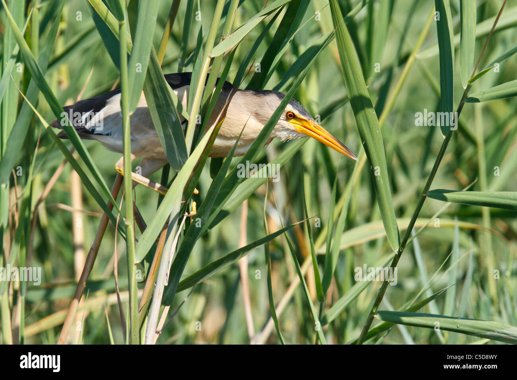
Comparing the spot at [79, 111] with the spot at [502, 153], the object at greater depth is the spot at [502, 153].
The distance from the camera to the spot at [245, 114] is 59.5cm.
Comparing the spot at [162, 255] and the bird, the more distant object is the bird.
